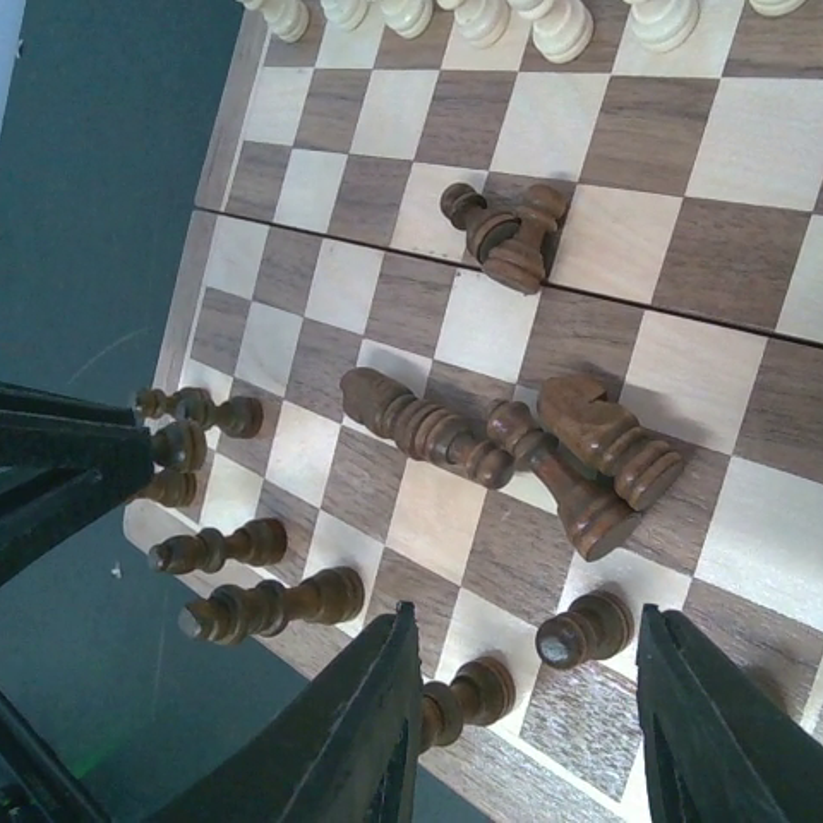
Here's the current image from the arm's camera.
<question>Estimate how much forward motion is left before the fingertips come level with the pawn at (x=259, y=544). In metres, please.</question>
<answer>0.110 m.</answer>
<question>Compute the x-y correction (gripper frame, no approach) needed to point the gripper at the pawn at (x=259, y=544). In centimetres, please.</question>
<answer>8.9 cm to the left; 6.6 cm down.</answer>
